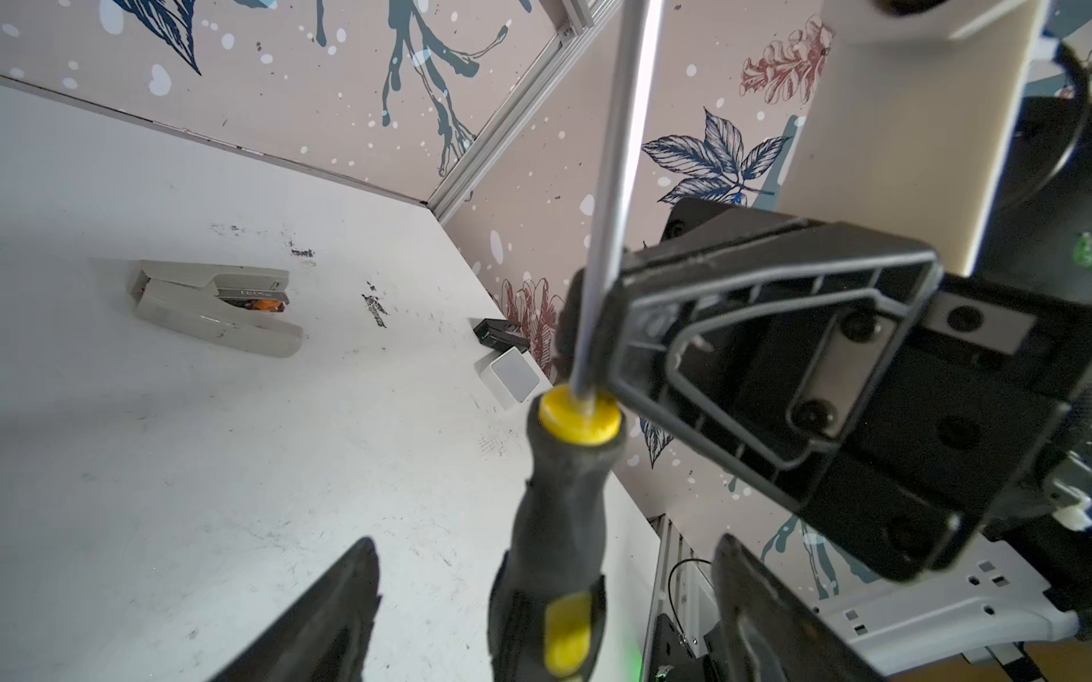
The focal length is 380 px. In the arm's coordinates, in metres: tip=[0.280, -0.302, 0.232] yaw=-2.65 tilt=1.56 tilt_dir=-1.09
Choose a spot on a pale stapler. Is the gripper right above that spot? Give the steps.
Pale stapler: at (219, 306)
Spot straight below the gripper: (543, 550)
Offset right in the picture ≈ -0.157 m
Offset up in the picture ≈ 0.201 m
Picture right, in the arm's axes = (cos(yaw), sin(yaw)) = (cos(-2.65), sin(-2.65)) = (-0.882, -0.472)
Picture up, in the arm's axes = (-sin(yaw), cos(yaw)) = (0.472, -0.882)
Move = offset right × picture right + offset up × picture up = -0.157 × (-0.882, -0.472) + 0.201 × (0.472, -0.882) = (0.233, -0.103) m
Target = tip + move = (0.280, -0.302) + (0.233, -0.103) = (0.513, -0.405) m
Distance to move = √(0.233² + (-0.103)²) = 0.255 m
Lined up (within 0.02 m)? 0.255 ≥ 0.02, so no
